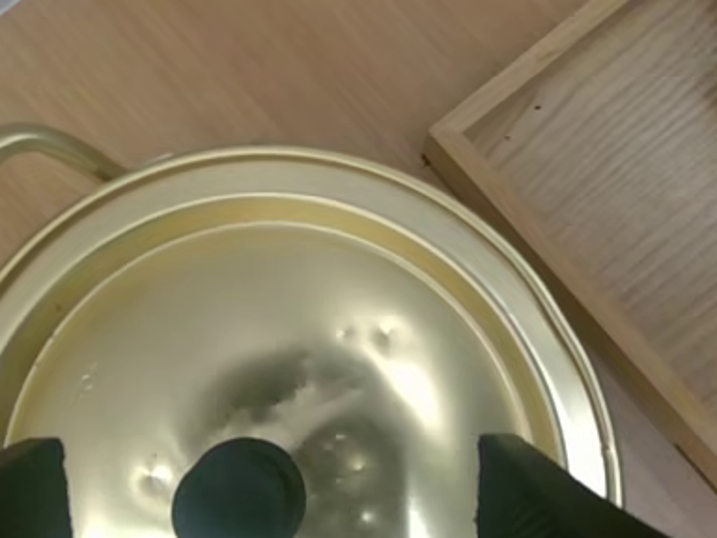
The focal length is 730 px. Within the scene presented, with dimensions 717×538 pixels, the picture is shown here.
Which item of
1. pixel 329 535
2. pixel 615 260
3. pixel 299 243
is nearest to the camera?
pixel 329 535

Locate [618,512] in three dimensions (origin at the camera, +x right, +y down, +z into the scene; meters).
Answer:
(0.031, 0.029, 0.086)

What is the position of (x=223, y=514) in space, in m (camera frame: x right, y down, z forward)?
(-0.027, 0.050, 0.145)

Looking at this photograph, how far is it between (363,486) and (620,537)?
98mm

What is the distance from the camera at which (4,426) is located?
0.182m

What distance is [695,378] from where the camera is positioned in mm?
236

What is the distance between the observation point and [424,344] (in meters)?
0.180

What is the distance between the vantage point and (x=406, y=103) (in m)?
0.266

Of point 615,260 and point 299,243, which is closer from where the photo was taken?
point 299,243

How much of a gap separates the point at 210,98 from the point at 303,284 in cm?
11.6

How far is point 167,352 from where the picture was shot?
0.182 m

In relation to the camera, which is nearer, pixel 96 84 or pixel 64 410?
pixel 64 410

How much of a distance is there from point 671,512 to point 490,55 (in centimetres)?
17.1

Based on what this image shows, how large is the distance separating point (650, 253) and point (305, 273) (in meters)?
0.126

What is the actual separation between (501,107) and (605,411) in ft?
0.379

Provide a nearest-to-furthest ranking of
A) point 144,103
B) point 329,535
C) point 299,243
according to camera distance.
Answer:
point 329,535
point 299,243
point 144,103

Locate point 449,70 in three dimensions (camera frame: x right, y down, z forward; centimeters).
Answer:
(3.3, -7.3, 26.8)

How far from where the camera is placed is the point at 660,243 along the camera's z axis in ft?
0.803

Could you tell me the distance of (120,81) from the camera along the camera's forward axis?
0.272 metres

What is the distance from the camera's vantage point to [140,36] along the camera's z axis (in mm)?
275

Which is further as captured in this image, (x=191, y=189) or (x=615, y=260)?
(x=615, y=260)

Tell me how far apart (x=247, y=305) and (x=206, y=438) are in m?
0.034

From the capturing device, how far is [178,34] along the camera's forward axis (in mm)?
274
